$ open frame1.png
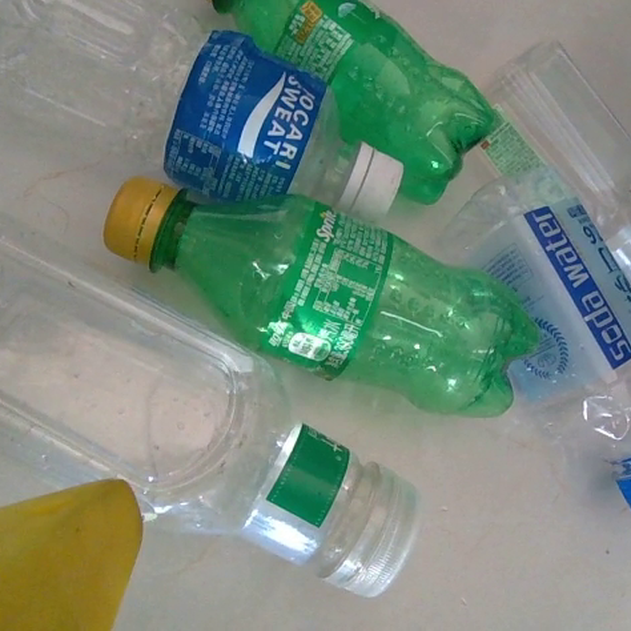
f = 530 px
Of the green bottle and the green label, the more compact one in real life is the green label.
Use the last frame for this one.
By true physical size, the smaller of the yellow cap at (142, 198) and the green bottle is the yellow cap.
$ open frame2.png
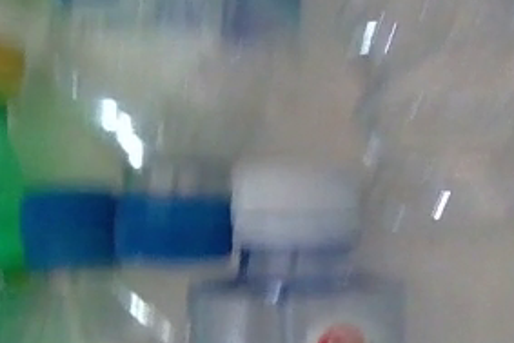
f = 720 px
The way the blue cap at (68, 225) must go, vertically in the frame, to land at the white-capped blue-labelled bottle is down.
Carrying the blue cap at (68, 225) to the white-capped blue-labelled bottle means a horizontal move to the right in the frame.
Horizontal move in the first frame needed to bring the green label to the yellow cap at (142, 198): left.
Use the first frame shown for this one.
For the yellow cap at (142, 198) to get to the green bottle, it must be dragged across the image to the right.
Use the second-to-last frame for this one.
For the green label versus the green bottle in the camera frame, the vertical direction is down.
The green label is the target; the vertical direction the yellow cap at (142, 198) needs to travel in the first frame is down.
